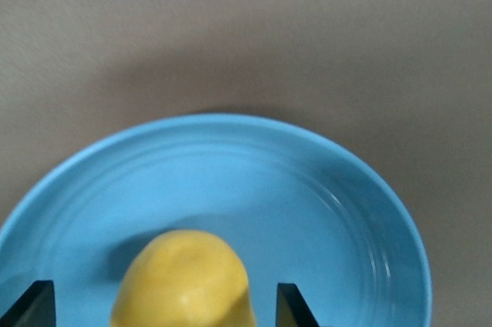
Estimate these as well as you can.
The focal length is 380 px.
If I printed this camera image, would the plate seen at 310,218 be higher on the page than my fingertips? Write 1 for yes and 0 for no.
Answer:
1
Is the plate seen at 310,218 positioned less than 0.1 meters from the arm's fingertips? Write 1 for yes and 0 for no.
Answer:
1
